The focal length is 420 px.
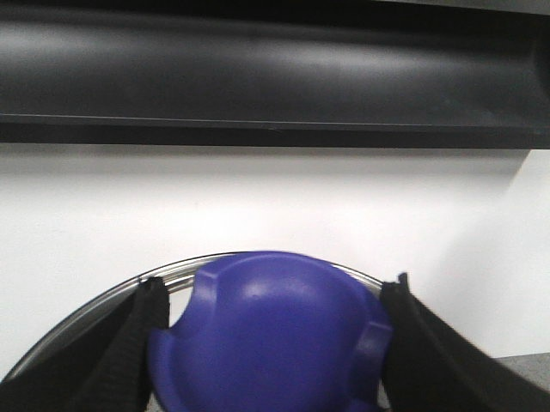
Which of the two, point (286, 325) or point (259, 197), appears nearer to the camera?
point (286, 325)

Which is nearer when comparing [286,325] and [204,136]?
[286,325]

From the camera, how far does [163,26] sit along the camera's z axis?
0.346 metres

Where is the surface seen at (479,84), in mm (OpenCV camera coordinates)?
(194, -100, 407)

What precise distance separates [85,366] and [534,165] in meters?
0.533

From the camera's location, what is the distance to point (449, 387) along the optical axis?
7.5cm

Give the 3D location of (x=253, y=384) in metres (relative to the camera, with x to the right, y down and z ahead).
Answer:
(-0.005, 0.046, 0.099)

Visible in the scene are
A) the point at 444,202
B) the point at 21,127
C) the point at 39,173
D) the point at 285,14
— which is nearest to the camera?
the point at 21,127

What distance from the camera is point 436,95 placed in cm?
39.5

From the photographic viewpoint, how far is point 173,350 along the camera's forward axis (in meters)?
0.097

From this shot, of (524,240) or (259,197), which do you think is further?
(524,240)

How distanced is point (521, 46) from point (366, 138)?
19.1cm

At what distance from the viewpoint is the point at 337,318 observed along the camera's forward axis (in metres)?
0.111

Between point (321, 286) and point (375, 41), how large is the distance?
32.1 cm

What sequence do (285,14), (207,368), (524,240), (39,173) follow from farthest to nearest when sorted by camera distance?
(524,240)
(39,173)
(285,14)
(207,368)

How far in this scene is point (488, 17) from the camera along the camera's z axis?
0.404 m

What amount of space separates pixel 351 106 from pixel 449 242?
8.99 inches

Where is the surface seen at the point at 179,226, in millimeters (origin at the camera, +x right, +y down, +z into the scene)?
(-97, 38, 429)

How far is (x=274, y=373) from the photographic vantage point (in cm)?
10.2

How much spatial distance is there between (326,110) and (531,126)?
205 mm

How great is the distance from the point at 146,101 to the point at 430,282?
1.250 ft

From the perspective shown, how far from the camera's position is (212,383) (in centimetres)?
9.6

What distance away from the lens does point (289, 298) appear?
114 millimetres
